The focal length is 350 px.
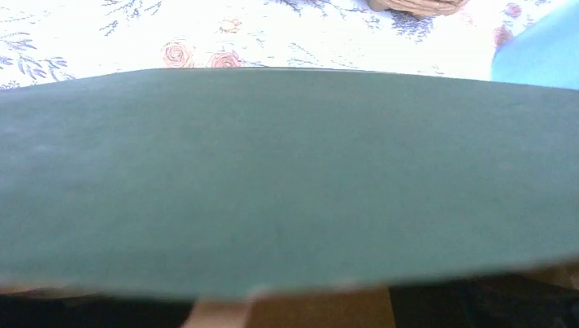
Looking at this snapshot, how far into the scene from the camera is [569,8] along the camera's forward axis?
0.900 feet

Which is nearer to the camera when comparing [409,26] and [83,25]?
[83,25]

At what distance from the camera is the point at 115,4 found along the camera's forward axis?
316 mm

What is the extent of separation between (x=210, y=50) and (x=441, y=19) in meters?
0.232

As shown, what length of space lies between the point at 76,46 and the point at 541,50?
0.397m

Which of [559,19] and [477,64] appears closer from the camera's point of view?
[559,19]

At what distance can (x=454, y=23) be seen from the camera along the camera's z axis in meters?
0.355

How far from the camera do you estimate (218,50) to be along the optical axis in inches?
12.59

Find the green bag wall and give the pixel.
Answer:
[299,178]

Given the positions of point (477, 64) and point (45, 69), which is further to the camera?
point (477, 64)

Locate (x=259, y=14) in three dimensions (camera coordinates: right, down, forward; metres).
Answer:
(-0.027, -0.138, 0.331)

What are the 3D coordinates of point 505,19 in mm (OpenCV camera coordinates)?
(229, -154, 364)

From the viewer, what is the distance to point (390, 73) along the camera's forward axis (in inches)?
10.18

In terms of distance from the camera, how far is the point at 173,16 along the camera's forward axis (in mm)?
320

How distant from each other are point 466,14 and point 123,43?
0.334 metres

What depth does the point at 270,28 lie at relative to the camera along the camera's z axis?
0.330m

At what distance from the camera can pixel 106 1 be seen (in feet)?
1.035

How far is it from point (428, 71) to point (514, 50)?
81mm
